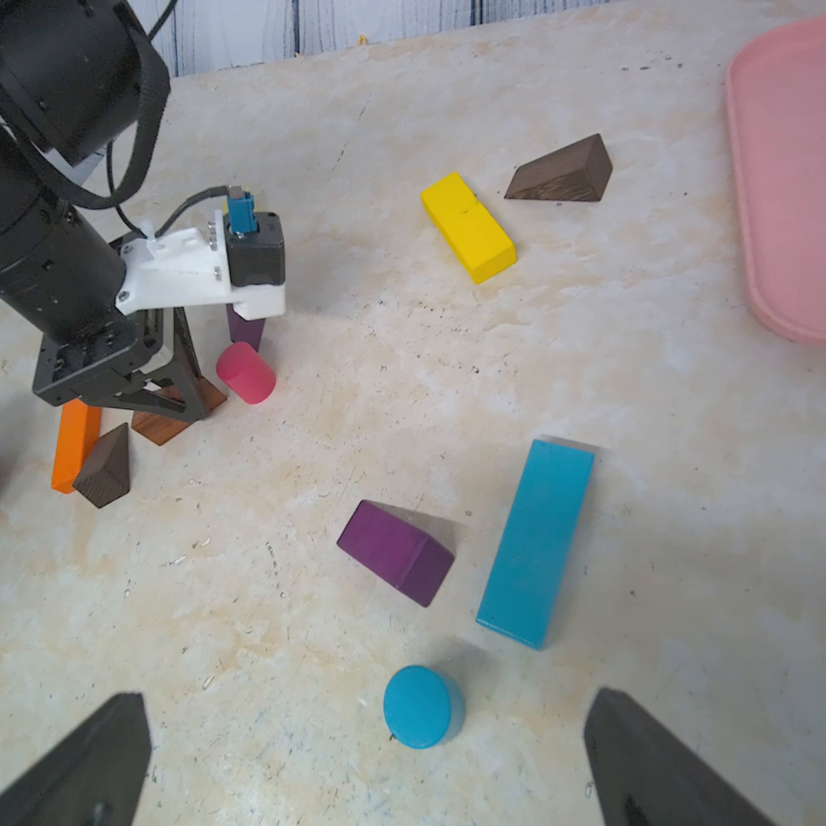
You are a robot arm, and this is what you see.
> From the camera's view, which side of the gripper is the dark wedge at pixel (106,468) not on, left or right?
A) right
B) left
A)
> When swapping the blue cylinder at pixel (425,707) and the dark wedge at pixel (106,468), which object travels toward the left of the frame: the dark wedge at pixel (106,468) or the blue cylinder at pixel (425,707)?
A) the dark wedge
B) the blue cylinder
B)
> In a nearest-first ordering of the purple wedge at pixel (394,551) and the orange bar at pixel (72,442) by distance from the camera, would placing the orange bar at pixel (72,442) first be correct or wrong?
A) wrong
B) correct
A)
> Which has less clearance from the photo's bottom edge, the blue cylinder at pixel (425,707) or the purple wedge at pixel (394,551)?
A) the purple wedge
B) the blue cylinder
B)
> To make 'the blue cylinder at pixel (425,707) is ___ the camera than the yellow bar at pixel (467,225)' true, which would you put in the blank, closer to or farther from?
A) closer to
B) farther from
A)
> The arm nudges the purple wedge at pixel (394,551) directly toward the teal bar at pixel (535,543). In which image direction does the purple wedge at pixel (394,551) move, right or left?
A) right
B) left
A)
